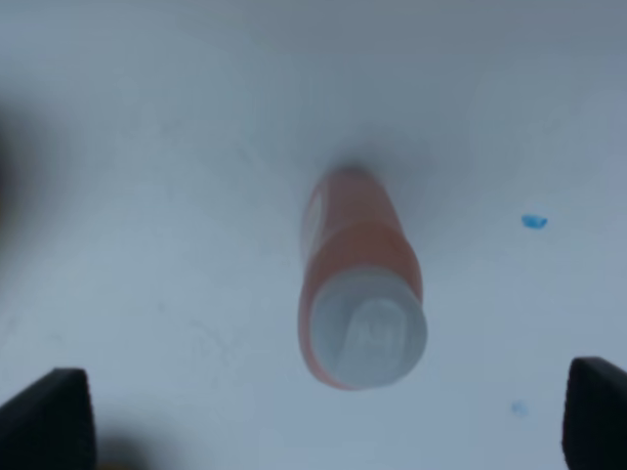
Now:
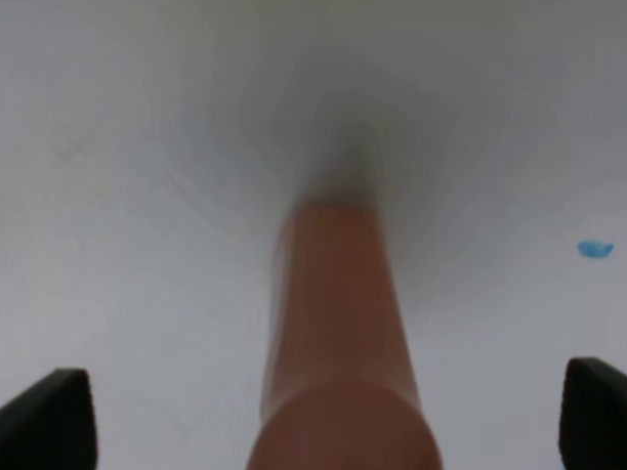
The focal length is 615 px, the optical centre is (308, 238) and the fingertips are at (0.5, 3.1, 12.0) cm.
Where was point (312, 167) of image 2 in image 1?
[339, 150]
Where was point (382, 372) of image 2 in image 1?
[387, 222]
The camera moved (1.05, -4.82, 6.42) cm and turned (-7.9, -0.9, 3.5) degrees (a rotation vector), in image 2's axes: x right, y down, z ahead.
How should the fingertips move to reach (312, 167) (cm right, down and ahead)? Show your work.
Match in image 1: (339, 150)
Lens distortion: small
Without the rotation = (339, 150) rotated by (7.9, 0.9, -3.5) degrees = (342, 59)
Parallax in y = 59 - 167 = -108 px
Pixels from centre = 59 - 238 = -179 px
Depth = (focal length * move down - pixels from centre * move ahead) / parallax = (615 * (-4.82) - (-179) * 6.42) / (-108) = (-2964.3 - (-1149.18)) / (-108) = -1815.12 / (-108) = 16.8 cm
Right of the camera = (x - centre x) * depth / focal length = (312 - 308) * 16.8 / 615 = 0.1 cm
Down from the camera = (y - centre y) * depth / focal length = (167 - 238) * 16.8 / 615 = -1.9 cm
Offset = (right, down, depth) - fingertips = (0.1, -1.9, 16.8) - (0.5, 3.1, 12.0) = (-0.4, -5.0, 4.8) cm
Would the fingertips close on that exact spot? no
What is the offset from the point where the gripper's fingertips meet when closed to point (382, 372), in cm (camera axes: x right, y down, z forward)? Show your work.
Match in image 1: (387, 222)
Lens distortion: small
Without the rotation = (387, 222) rotated by (7.9, 0.9, -3.5) degrees = (394, 131)
Parallax in y = 131 - 372 = -241 px
Pixels from centre = 131 - 238 = -107 px
Depth = (focal length * move down - pixels from centre * move ahead) / parallax = (615 * (-4.82) - (-107) * 6.42) / (-241) = (-2964.3 - (-686.94)) / (-241) = -2277.36 / (-241) = 9.4 cm
Right of the camera = (x - centre x) * depth / focal length = (382 - 308) * 9.4 / 615 = 1.1 cm
Down from the camera = (y - centre y) * depth / focal length = (372 - 238) * 9.4 / 615 = 2.0 cm
Offset = (right, down, depth) - fingertips = (1.1, 2.0, 9.4) - (0.5, 3.1, 12.0) = (0.6, -1.1, -2.6) cm
Would the fingertips close on that exact spot? no
